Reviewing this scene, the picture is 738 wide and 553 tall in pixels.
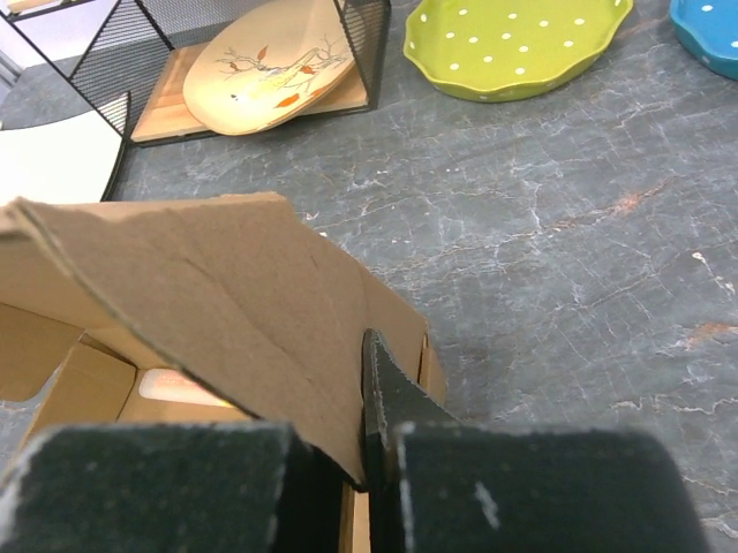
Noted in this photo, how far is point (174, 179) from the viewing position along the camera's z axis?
1.559 ft

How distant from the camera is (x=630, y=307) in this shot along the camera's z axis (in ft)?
0.916

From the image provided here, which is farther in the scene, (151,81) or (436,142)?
(151,81)

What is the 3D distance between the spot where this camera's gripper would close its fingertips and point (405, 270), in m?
0.195

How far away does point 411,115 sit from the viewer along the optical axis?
41.4 centimetres

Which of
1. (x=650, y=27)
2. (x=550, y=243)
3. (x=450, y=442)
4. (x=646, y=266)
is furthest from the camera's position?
(x=650, y=27)

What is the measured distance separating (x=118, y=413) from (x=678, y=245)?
0.401 m

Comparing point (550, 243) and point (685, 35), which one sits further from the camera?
point (685, 35)

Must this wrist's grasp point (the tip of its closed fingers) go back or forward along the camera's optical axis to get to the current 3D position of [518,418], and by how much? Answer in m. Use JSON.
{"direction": "forward", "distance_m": 0.120}

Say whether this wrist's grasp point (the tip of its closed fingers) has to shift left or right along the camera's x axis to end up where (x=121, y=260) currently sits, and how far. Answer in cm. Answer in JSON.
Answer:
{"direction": "left", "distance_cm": 2.8}

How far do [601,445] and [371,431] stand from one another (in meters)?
0.044

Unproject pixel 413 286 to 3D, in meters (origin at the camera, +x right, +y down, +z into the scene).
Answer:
(0.034, 0.006, 0.331)

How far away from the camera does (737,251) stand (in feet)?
0.904

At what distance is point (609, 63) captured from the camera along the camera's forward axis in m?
0.373

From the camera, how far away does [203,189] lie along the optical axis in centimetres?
45.3

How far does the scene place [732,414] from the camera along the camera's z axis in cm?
23.8

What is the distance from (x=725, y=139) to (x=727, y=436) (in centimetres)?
20.5

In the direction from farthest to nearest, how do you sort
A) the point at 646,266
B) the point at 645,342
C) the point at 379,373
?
1. the point at 646,266
2. the point at 645,342
3. the point at 379,373

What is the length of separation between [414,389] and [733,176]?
1.064 ft

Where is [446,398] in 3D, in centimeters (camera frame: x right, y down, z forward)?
(5.1, 7.7, 28.7)

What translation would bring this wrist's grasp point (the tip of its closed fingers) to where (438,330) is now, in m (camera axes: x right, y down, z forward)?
(0.051, 0.015, 0.161)

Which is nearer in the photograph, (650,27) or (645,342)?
(645,342)

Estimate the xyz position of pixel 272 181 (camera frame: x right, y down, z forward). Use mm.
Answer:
(-89, -91, 428)

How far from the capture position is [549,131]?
0.359 metres

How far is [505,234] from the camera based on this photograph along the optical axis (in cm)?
32.9

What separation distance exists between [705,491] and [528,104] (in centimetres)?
29.9

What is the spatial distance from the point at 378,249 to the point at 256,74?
0.851ft
